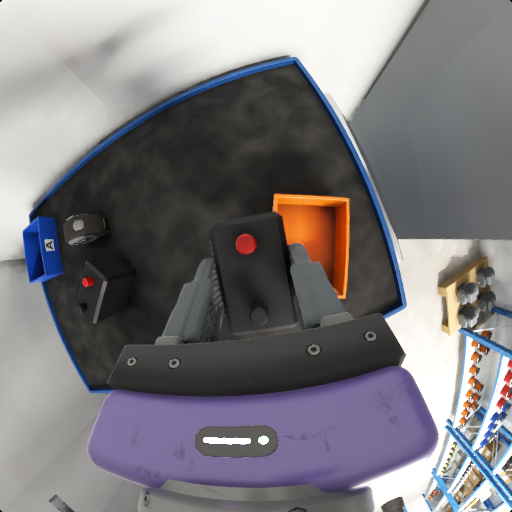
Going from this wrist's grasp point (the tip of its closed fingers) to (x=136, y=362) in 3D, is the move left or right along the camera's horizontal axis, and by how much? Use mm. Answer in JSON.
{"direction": "left", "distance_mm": 40}

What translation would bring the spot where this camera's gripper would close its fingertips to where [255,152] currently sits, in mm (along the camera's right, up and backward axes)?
(0, 157, -134)

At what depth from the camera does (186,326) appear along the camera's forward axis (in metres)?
0.090

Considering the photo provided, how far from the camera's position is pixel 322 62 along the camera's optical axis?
0.305 metres

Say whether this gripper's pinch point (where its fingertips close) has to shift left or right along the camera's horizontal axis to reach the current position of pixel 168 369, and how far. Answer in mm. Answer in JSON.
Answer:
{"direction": "left", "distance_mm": 26}

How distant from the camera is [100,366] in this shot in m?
0.333

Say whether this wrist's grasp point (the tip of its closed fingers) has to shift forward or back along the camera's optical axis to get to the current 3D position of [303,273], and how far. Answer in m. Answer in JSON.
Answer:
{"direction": "back", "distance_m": 0.043}

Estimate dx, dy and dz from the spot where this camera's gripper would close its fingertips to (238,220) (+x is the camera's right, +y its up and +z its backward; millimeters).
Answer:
(-10, 32, 13)

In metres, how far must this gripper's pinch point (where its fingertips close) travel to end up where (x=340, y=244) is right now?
0.153

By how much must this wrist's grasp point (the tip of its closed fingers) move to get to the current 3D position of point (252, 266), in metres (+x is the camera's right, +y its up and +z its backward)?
(-0.001, 0.002, 0.014)

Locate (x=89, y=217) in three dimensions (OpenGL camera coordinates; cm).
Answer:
(-26.0, 6.0, -26.6)

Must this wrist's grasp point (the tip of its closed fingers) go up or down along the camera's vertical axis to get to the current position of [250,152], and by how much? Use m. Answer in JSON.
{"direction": "up", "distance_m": 0.157}

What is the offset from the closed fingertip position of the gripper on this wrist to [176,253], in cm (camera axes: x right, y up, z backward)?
(-11.5, 1.2, -15.1)

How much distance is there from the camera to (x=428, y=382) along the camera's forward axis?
4.057 feet

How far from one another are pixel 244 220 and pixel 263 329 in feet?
0.243

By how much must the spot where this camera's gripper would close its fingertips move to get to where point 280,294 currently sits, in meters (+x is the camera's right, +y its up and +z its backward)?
(0.017, -0.016, 0.014)

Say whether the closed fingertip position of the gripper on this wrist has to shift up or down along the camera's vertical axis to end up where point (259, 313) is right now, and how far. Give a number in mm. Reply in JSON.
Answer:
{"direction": "down", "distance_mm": 26}

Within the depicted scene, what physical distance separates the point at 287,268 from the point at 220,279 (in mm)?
45

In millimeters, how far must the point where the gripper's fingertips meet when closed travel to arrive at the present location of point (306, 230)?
154

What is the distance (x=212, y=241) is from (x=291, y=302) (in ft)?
0.216
